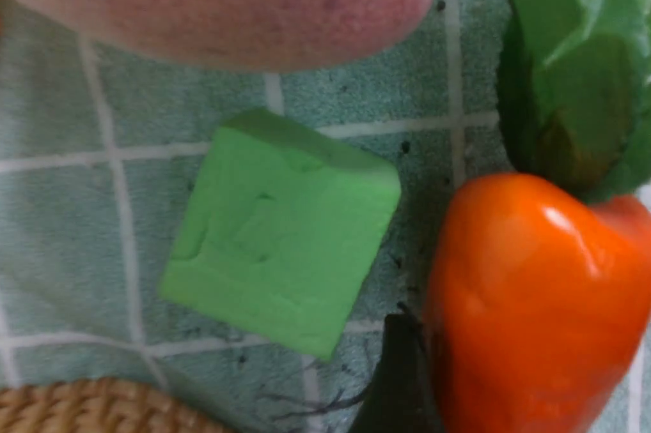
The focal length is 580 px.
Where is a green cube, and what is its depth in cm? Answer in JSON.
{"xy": [281, 232], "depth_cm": 10.1}
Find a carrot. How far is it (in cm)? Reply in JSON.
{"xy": [536, 302], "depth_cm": 9.7}
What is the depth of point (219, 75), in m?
0.13
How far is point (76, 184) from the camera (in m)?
0.14
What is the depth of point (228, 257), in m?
0.10
